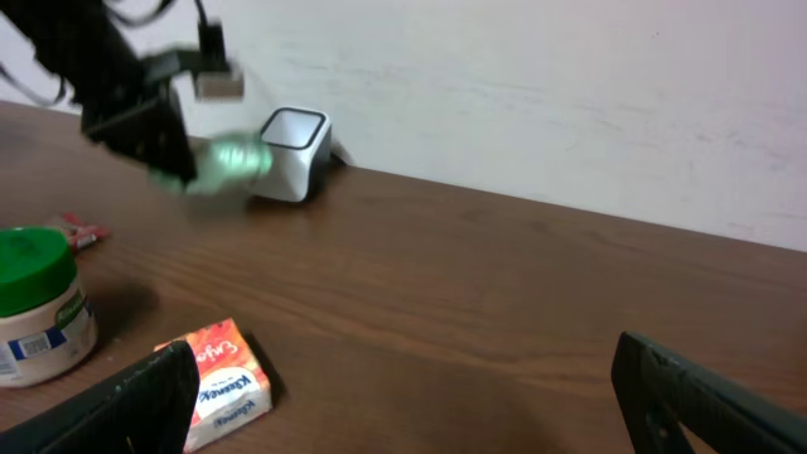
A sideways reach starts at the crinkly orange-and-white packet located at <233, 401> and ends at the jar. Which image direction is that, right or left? Left
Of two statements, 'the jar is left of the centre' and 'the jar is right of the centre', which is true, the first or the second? The first
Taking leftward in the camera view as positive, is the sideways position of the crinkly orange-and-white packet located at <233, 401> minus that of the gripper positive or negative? Positive
